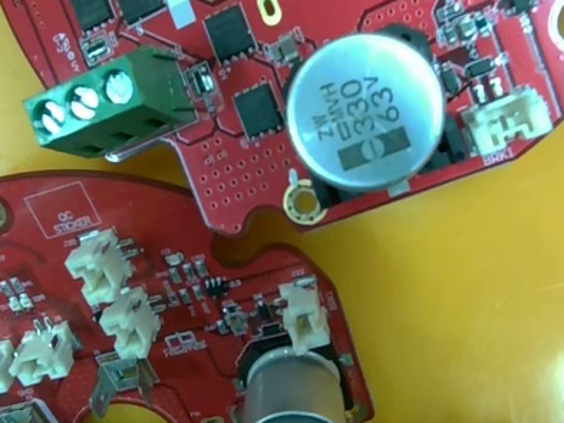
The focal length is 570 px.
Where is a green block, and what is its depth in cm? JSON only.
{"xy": [138, 95], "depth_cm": 6.4}
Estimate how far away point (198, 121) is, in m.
0.077
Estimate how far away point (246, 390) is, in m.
0.091
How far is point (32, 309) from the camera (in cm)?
9.1
